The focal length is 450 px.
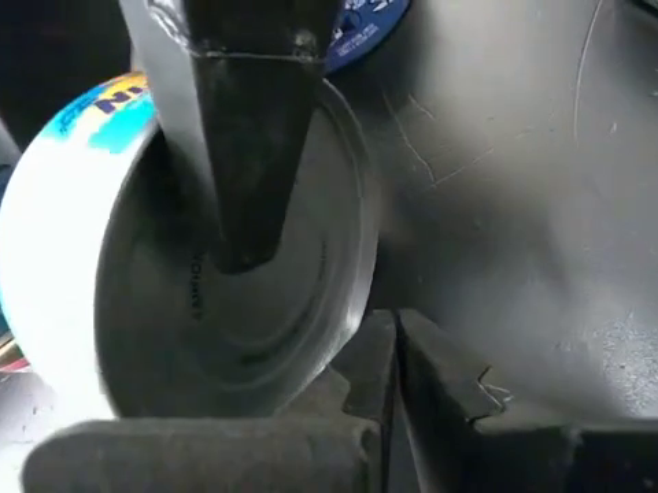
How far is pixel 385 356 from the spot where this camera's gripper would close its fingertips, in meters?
0.032

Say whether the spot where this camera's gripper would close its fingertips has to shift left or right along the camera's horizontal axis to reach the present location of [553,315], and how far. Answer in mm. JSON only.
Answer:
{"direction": "right", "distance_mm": 40}

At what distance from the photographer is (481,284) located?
0.118m

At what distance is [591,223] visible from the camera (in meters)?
0.111

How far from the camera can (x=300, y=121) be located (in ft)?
0.236

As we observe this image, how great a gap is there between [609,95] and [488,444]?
0.373 ft

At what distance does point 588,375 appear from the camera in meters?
0.100

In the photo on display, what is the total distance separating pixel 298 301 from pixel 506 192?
6.6 centimetres

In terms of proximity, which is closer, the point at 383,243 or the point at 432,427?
the point at 432,427

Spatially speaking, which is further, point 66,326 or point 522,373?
point 522,373

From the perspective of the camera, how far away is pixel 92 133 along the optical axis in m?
0.073

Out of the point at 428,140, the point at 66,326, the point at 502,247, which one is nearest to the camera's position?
the point at 66,326

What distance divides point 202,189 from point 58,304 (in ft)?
0.091

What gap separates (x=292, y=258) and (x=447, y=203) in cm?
5.1

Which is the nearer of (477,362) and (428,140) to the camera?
(477,362)

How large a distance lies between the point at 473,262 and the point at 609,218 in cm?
3.6

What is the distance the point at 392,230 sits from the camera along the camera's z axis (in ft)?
0.444

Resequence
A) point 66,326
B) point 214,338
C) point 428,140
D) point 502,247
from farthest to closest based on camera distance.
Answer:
1. point 428,140
2. point 502,247
3. point 214,338
4. point 66,326

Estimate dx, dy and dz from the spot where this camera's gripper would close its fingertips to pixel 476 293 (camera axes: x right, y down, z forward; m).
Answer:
(0.023, -0.007, 0.009)

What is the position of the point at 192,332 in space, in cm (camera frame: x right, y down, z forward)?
(-2.8, 1.8, 9.3)

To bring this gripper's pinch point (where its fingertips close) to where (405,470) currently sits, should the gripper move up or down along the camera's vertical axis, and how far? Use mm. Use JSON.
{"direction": "down", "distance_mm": 36}

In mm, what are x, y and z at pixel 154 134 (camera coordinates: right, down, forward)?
(-26, -17, 68)

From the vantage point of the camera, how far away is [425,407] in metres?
0.076

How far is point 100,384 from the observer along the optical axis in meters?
0.070

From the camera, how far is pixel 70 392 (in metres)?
0.075

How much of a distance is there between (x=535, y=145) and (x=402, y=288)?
5.6cm

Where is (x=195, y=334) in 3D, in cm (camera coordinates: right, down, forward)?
(-2.7, 1.8, 9.3)
